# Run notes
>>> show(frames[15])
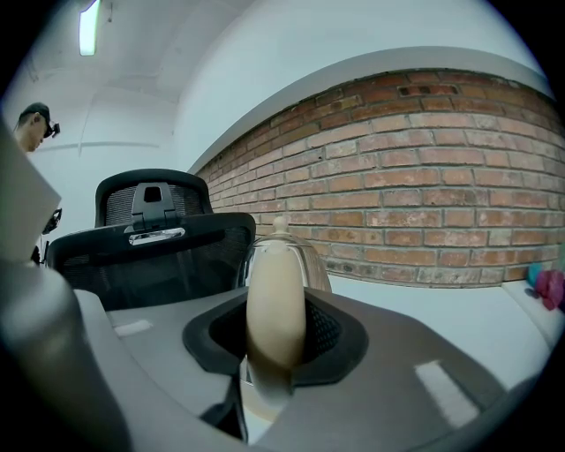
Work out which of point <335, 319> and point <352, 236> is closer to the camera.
Point <335, 319>.
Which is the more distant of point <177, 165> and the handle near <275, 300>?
Point <177, 165>.
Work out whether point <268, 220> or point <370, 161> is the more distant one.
Point <268, 220>.
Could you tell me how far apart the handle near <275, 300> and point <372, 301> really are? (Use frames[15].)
382mm.
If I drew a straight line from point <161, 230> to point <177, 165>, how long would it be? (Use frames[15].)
1769mm.
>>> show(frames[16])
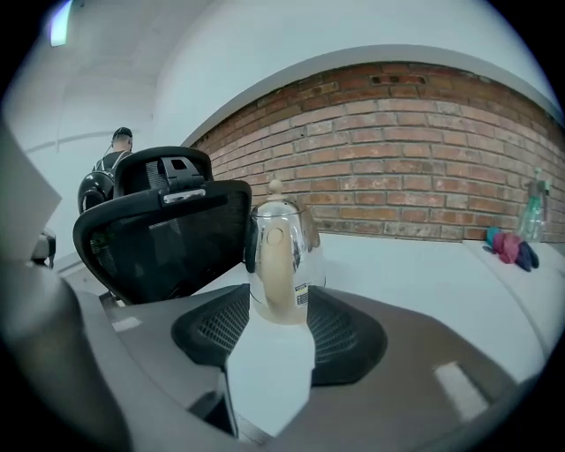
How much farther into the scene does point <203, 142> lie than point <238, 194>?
496mm.
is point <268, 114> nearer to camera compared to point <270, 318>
No.
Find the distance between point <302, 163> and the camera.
572mm.
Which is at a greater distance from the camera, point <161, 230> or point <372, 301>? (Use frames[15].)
Point <372, 301>.
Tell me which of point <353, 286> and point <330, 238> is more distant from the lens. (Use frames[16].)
Point <330, 238>.
